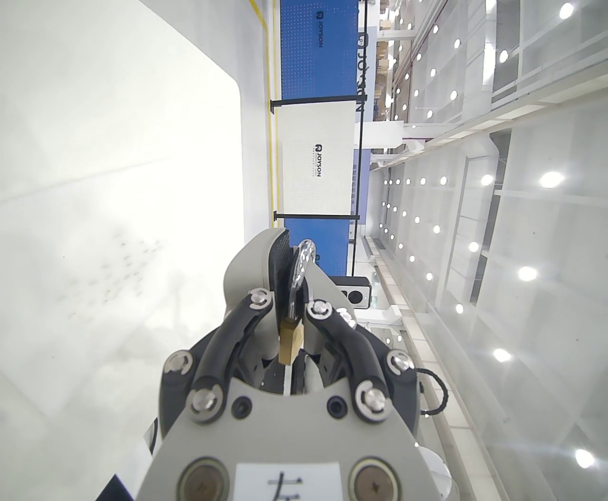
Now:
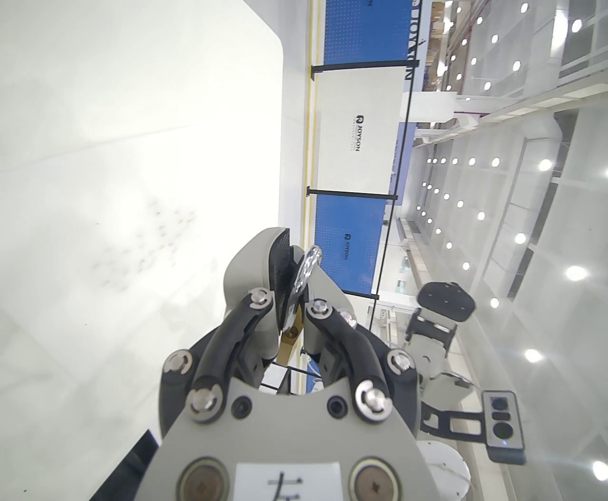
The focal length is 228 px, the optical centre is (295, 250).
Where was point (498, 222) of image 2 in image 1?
[452, 233]
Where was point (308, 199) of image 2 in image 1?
[276, 223]
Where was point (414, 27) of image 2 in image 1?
[361, 65]
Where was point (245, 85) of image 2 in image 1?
[205, 125]
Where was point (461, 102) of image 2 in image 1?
[408, 130]
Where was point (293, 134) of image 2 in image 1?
[257, 163]
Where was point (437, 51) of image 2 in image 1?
[384, 85]
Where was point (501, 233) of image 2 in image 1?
[456, 244]
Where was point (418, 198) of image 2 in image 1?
[379, 216]
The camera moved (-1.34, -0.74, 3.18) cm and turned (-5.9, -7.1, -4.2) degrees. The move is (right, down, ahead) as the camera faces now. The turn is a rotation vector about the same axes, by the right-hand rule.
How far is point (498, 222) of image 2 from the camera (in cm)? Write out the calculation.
Same point in image 1: (452, 233)
Lens distortion: too large to triangulate
Depth ≈ 824.2 cm
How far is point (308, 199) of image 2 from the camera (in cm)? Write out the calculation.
Same point in image 1: (276, 223)
Lens distortion: small
With the camera's turn undone = (276, 223) rotated by (5.9, 7.1, 4.2) degrees = (307, 199)
Shift in x = 307 − 308 = -1 px, too small to triangulate
Depth ≈ 323.0 cm
